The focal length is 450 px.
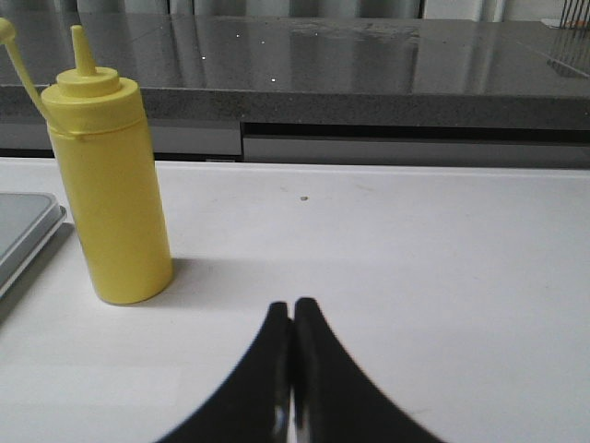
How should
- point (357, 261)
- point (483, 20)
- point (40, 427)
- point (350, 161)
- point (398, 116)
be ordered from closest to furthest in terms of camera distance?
point (40, 427) < point (357, 261) < point (398, 116) < point (350, 161) < point (483, 20)

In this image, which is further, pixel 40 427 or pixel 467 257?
pixel 467 257

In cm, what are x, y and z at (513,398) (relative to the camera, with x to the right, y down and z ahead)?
(13.8, 11.6, 28.5)

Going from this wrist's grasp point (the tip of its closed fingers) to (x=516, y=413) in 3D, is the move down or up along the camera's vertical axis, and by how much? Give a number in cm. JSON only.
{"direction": "down", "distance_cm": 9.0}

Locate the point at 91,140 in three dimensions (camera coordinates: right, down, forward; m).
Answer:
(-0.124, -0.043, 0.284)

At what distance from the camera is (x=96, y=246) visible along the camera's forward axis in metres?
0.321

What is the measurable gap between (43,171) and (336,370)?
0.586 metres

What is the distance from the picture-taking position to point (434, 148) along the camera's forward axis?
1.894ft

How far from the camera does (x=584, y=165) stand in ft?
1.903

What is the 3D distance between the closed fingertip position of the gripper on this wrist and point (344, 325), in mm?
232

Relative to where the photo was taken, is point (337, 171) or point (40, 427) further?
point (337, 171)

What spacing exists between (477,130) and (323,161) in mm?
195

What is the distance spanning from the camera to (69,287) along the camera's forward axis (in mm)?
372

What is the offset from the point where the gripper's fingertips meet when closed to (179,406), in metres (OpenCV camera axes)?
(-0.072, 0.087, 0.162)

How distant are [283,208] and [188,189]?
0.119 meters

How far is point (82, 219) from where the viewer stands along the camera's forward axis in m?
0.312

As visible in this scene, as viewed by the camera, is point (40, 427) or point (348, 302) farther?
point (348, 302)

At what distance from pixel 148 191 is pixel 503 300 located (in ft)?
0.940

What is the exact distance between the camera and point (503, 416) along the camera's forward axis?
0.274m

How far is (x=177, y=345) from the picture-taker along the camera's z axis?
1.051 feet

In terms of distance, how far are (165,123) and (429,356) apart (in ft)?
1.394

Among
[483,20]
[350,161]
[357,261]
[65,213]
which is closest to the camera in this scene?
[357,261]

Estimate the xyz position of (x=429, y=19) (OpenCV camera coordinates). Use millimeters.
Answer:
(306, -426, 1022)

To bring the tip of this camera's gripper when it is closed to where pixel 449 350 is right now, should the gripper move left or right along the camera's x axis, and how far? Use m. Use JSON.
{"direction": "right", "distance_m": 0.107}

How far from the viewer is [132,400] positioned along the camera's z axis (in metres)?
0.283

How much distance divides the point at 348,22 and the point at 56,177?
69.7cm

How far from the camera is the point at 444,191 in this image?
0.524 m
